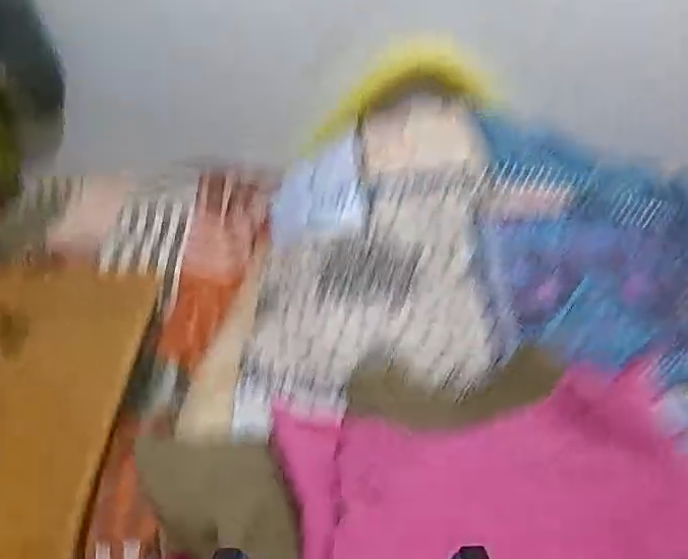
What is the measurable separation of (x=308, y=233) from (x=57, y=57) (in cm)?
105.9

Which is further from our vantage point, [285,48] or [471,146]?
[285,48]

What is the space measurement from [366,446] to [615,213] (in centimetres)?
42.6

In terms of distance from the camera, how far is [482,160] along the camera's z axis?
65.2 centimetres

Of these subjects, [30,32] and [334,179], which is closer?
[334,179]

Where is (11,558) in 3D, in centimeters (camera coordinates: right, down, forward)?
(-22.5, 17.4, 34.3)

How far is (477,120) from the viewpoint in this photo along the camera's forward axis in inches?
28.29

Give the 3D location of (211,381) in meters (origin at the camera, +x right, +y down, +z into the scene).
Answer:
(-0.107, 0.080, 0.490)

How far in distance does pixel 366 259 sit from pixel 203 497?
304 mm

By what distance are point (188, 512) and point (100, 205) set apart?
2.106ft

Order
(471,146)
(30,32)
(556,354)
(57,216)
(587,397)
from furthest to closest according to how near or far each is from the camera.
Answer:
(30,32)
(57,216)
(471,146)
(556,354)
(587,397)

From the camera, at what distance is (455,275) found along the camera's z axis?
56.8 centimetres

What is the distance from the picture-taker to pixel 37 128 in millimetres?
1412

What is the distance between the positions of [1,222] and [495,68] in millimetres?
1085

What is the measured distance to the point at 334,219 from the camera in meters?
0.622

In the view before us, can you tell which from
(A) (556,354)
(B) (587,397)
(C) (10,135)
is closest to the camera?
(B) (587,397)

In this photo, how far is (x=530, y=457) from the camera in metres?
0.345

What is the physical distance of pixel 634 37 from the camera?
1312 mm

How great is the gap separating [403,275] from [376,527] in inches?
11.07

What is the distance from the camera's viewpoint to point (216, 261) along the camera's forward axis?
780mm

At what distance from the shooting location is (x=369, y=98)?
139.7cm

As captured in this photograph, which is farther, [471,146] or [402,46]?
[402,46]

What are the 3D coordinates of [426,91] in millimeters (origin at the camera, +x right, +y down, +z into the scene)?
(186, -439, 1391)
